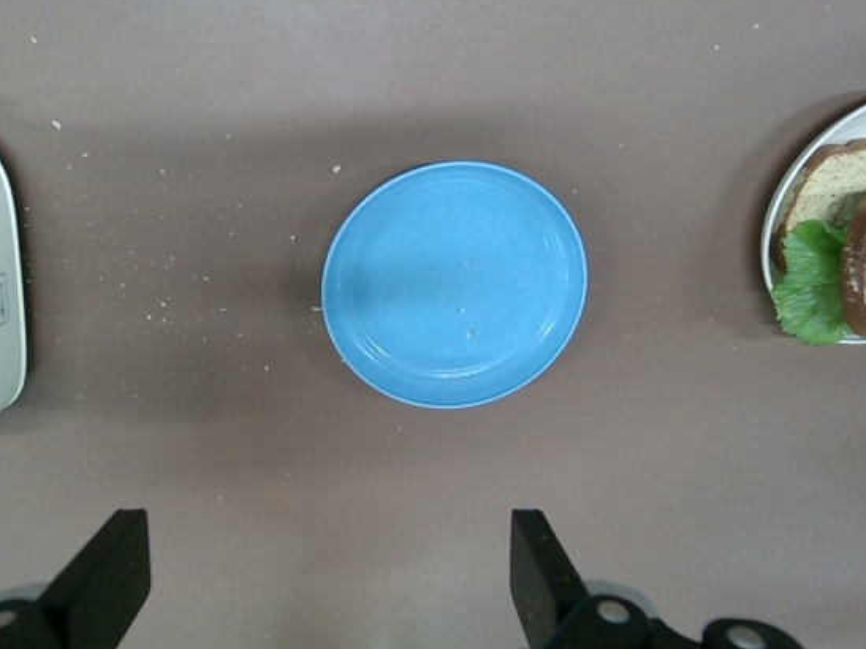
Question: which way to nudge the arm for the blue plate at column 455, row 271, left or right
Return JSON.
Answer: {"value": "right"}

